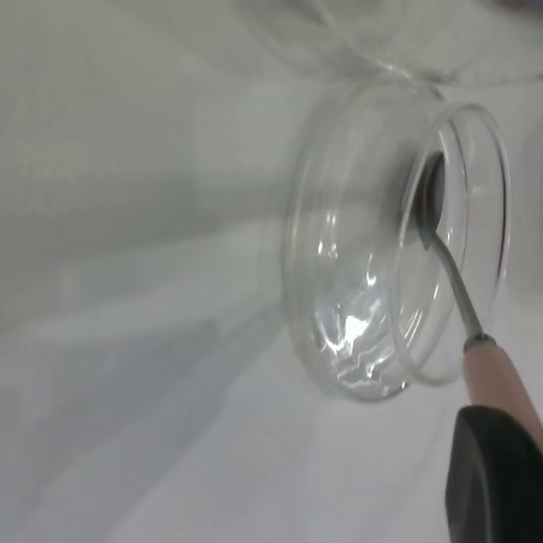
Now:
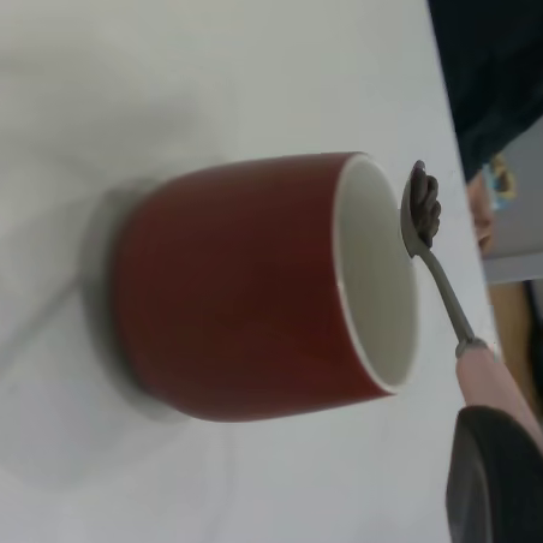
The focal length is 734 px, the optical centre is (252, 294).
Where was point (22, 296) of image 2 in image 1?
[527, 167]
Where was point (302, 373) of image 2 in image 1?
out of view
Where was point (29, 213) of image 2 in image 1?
[541, 110]
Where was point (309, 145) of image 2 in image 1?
out of view
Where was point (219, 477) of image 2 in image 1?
out of view
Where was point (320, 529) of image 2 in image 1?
out of view
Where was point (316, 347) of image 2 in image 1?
out of view
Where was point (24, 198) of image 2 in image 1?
out of view
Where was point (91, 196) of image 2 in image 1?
out of view
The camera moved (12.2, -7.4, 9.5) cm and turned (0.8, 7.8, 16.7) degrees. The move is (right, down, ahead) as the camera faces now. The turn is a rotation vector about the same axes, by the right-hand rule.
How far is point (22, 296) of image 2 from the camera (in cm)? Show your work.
Match in image 1: (527, 167)
Lens distortion: small
With the camera's turn undone = (527, 167) rotated by (-0.8, -7.8, -16.7) degrees = (375, 125)
Shift in x = 375 - 22 = 353 px
Pixels from centre = 375 - 252 = 123 px
Depth = (focal length × move right - pixels from centre × move ahead) / shift = (734 × 12.2 - 123 × 9.5) / 353 = (8954.8 - 1168.5) / 353 = 7786.3 / 353 = 22.1 cm
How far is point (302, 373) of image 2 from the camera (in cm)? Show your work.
Match in image 1: out of view, so can't triangulate
Estimated depth ≈ 22.2 cm
